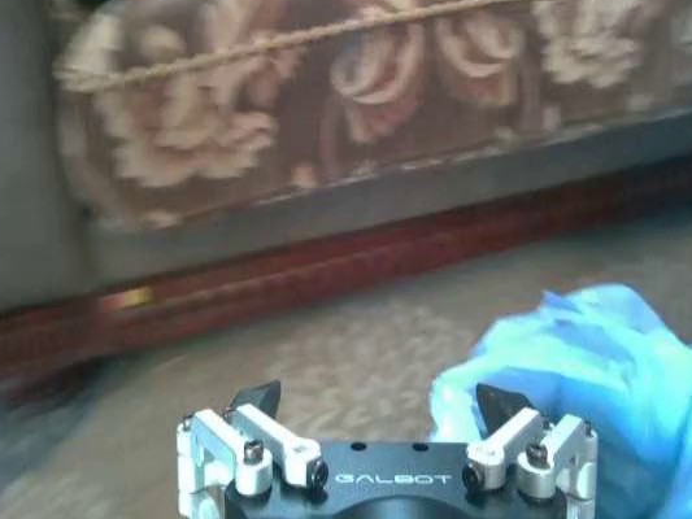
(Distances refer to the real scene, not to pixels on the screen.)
how far apart the spot at pixel [544, 9] and the spot at pixel [13, 393]
=> 95.0 cm
Can you tell how far the spot at pixel [544, 9] is from the camera?
=> 61.6 cm
Please report the distance between the lens and the spot at pixel [474, 100].
=> 61.7 cm
Distance, the spot at pixel [468, 60] to the spot at pixel [265, 319]?
=> 51.4 cm
